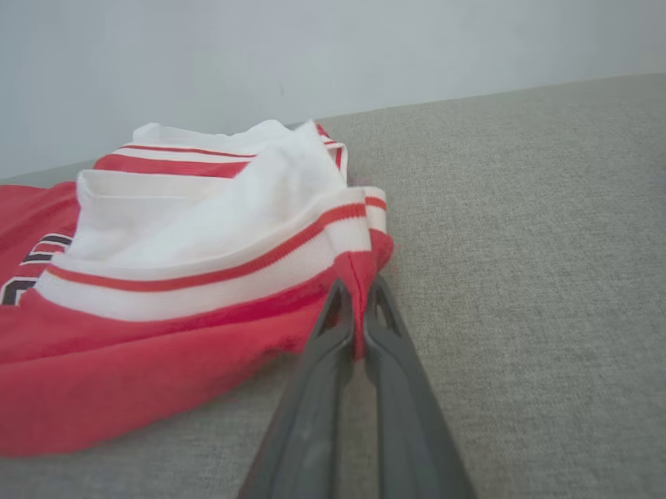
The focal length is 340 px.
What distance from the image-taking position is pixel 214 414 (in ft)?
0.387

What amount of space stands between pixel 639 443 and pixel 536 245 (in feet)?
0.267

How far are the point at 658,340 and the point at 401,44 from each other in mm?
458

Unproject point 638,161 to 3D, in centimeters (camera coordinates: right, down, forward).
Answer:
(16.7, -4.9, 17.0)

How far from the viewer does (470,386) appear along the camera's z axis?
0.102 meters

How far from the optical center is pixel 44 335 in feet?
0.453

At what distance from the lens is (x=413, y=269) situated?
0.472 ft

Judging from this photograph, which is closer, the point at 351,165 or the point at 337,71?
the point at 351,165

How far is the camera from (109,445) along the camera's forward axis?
4.70 inches

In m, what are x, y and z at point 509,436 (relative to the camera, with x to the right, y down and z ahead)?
(0.051, 0.054, 0.089)

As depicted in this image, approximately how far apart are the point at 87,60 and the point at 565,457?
66.8 cm

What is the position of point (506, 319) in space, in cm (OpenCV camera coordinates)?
(6.3, 2.5, 11.6)

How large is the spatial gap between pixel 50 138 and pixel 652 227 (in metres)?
0.757

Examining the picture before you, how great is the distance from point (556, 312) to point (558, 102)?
22.2 cm

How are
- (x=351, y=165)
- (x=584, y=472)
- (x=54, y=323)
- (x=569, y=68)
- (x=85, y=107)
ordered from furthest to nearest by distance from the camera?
(x=85, y=107) > (x=569, y=68) > (x=351, y=165) > (x=54, y=323) > (x=584, y=472)

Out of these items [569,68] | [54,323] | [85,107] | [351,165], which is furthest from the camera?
[85,107]

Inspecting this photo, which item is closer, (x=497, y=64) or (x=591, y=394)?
(x=591, y=394)

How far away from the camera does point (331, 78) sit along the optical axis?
0.485 metres

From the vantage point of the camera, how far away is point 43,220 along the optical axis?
234mm

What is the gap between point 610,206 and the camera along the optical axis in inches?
5.78

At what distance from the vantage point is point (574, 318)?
110mm

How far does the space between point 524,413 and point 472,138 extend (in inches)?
7.26

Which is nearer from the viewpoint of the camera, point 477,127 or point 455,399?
point 455,399
